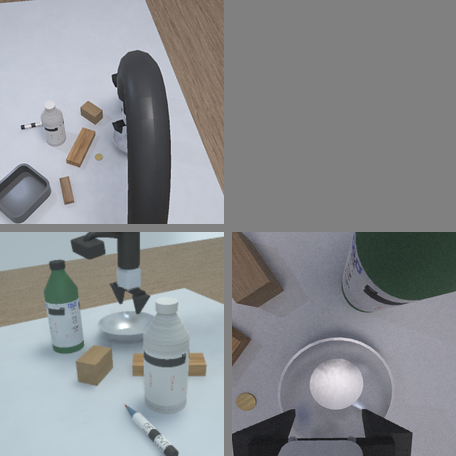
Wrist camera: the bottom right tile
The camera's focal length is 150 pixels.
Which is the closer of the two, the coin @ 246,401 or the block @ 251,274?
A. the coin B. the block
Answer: B
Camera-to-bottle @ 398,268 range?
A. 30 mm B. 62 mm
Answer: B
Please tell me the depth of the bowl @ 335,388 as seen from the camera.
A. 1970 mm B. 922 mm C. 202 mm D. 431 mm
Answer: C
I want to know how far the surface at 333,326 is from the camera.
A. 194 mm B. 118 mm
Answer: A
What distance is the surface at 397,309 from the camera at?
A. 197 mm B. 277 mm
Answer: A
